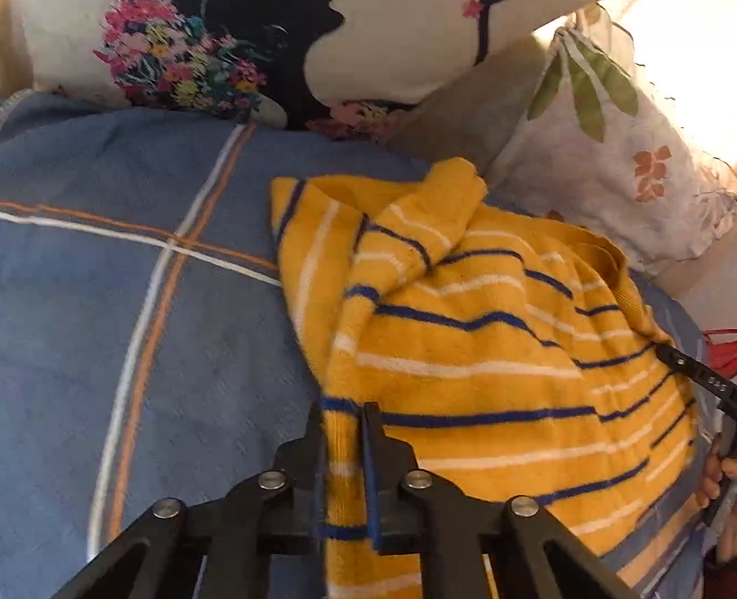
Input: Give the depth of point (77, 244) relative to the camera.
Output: Roughly 11.9 cm.
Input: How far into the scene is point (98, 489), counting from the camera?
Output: Roughly 7.9 cm.
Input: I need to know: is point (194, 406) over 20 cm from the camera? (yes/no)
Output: No.
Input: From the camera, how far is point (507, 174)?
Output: Roughly 32.9 cm.
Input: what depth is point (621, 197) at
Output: Roughly 29.9 cm.
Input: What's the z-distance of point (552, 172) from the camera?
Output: Roughly 30.4 cm.
